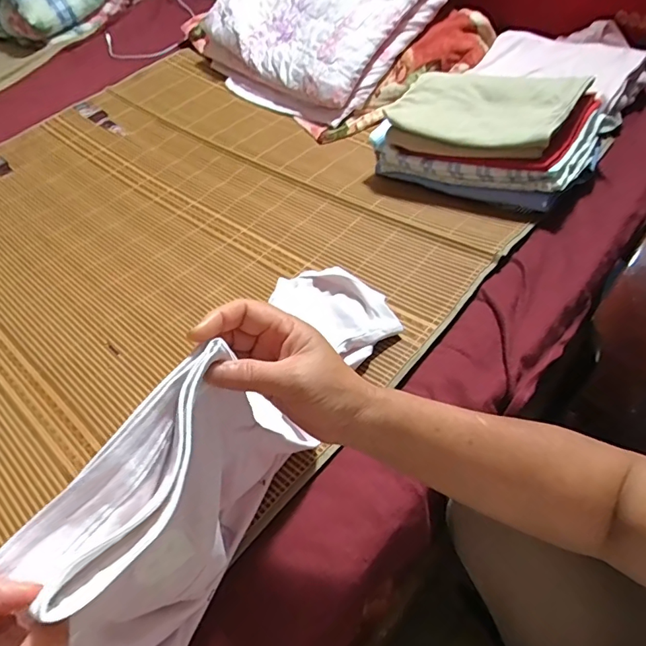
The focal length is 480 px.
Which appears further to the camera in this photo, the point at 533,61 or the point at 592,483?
the point at 533,61

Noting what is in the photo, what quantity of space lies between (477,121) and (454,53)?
33.3cm

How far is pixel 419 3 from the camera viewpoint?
94.1 cm

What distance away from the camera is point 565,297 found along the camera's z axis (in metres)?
0.610

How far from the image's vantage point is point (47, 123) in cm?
103.2

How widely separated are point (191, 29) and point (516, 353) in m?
1.138

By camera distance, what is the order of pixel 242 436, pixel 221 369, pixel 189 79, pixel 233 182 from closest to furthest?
pixel 221 369, pixel 242 436, pixel 233 182, pixel 189 79

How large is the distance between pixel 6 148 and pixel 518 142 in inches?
38.95

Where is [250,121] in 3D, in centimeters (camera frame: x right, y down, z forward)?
(-15.2, -41.8, 99.9)

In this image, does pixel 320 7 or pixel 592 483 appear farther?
pixel 320 7

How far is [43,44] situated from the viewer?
130.4cm

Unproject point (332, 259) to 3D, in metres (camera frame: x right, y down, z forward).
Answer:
(0.014, -0.092, 0.703)

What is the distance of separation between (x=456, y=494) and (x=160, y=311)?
459 mm

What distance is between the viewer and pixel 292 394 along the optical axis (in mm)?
327

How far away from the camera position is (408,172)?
770mm

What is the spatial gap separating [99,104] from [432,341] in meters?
0.950

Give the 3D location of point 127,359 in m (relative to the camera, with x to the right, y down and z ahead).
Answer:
(-0.247, 0.046, 0.605)

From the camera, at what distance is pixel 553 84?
67.4 cm

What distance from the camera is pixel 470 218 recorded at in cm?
70.6

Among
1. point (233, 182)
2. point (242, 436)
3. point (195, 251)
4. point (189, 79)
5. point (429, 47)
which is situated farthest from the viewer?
point (189, 79)

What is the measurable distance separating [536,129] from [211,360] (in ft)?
1.879

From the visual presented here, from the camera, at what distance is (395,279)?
0.661 m

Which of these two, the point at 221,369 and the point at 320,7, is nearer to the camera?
the point at 221,369
